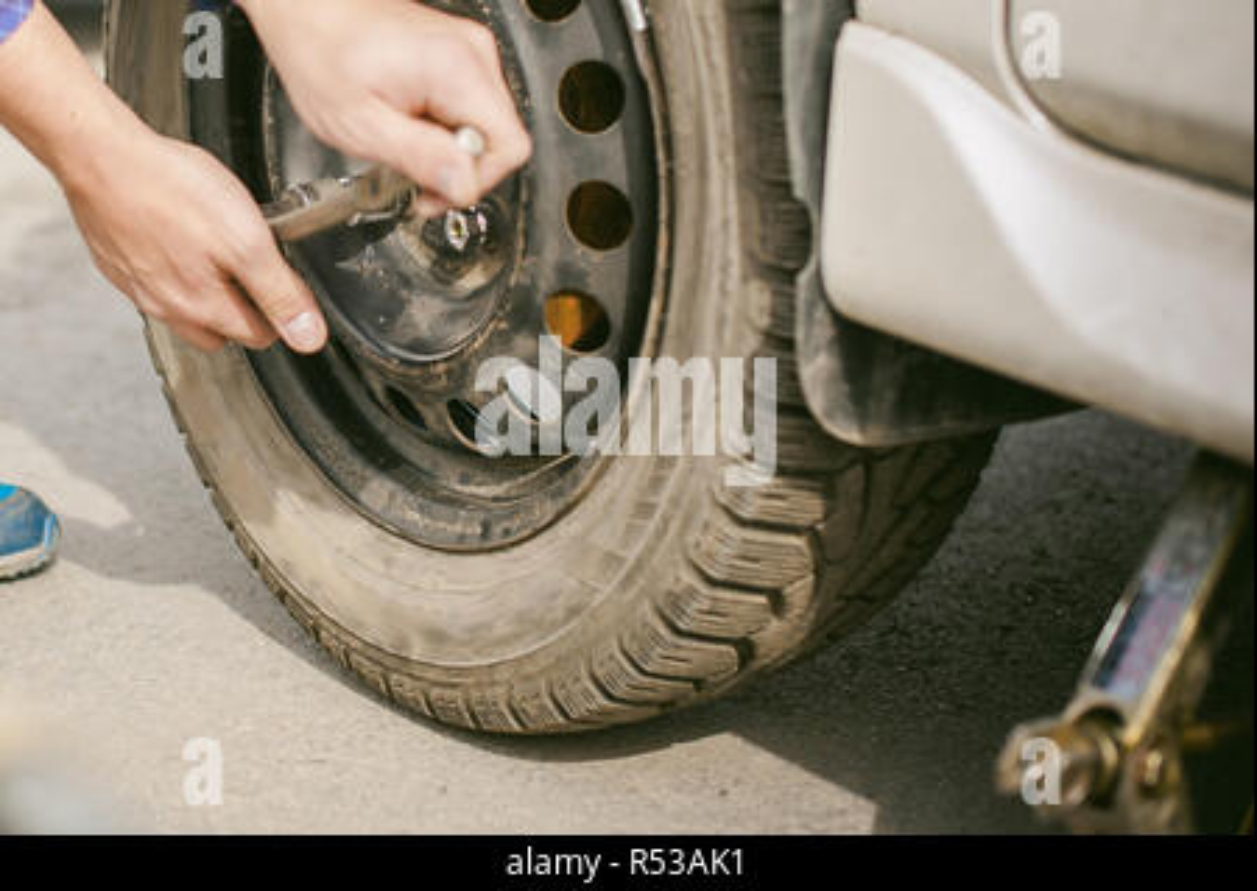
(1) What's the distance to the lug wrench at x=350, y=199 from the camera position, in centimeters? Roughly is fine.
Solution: 151 cm.
